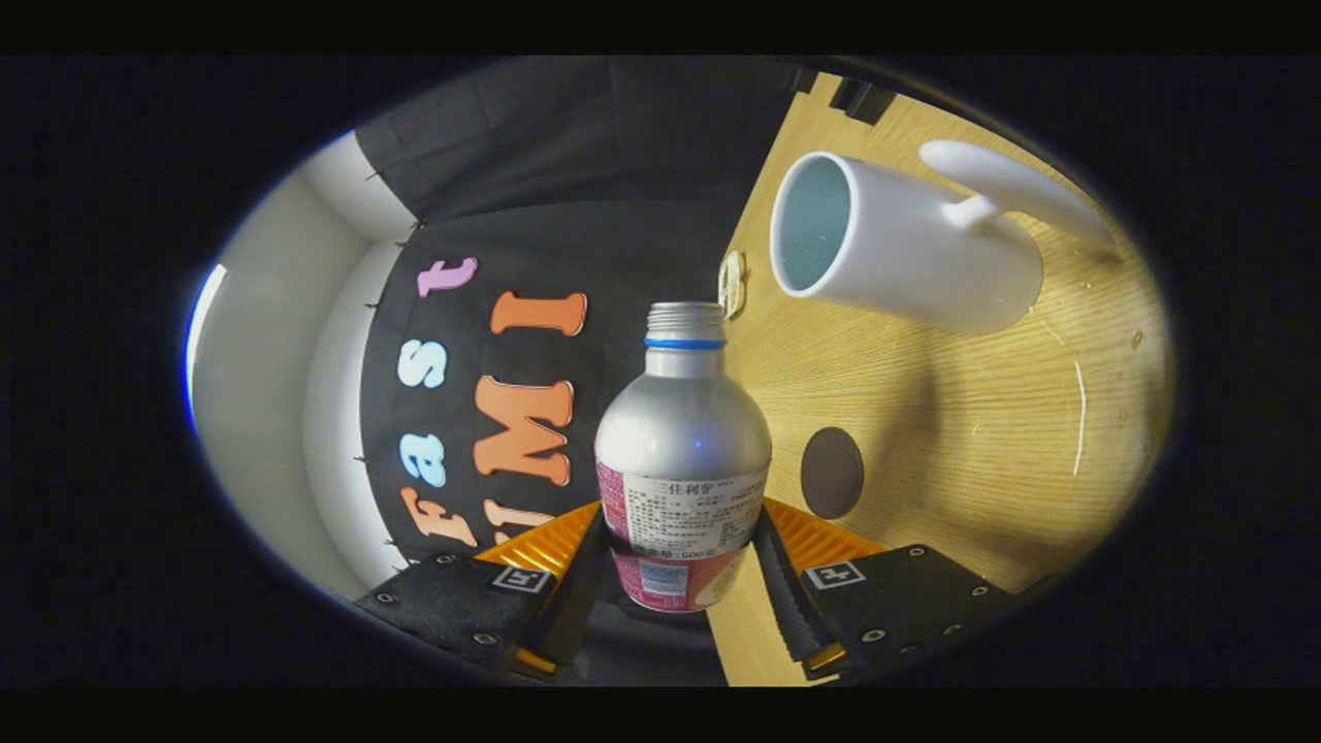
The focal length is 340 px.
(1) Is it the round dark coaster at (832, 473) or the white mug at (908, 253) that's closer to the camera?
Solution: white mug
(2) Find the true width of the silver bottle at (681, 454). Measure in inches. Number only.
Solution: 2
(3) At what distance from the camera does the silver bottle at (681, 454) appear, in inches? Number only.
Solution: 4
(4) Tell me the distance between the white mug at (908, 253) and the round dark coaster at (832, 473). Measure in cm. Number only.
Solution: 21
